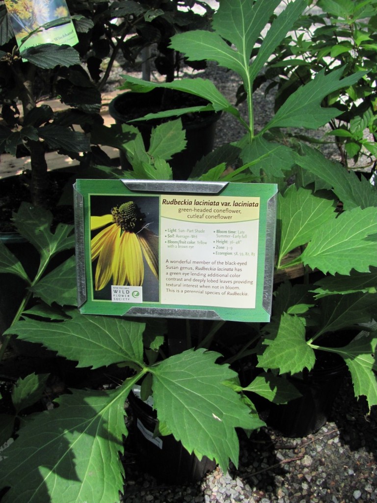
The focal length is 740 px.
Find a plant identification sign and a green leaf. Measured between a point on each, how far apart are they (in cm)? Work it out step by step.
Plant identification sign: at (175, 249), depth ≈ 77.0 cm
Green leaf: at (87, 338), depth ≈ 78.3 cm
Gap in the image plane ≈ 13.4 cm
Depth gap = 78.3 − 77.0 = 1.3 cm
Straight-line distance = √(gap in the image plane² + depth gap²) = √(13.4² + 1.3²) = 13.5 cm
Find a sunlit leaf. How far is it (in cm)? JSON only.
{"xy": [201, 405], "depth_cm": 72.7}
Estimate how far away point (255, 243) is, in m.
0.763
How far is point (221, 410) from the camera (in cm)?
72.5
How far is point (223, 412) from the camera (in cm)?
72.4
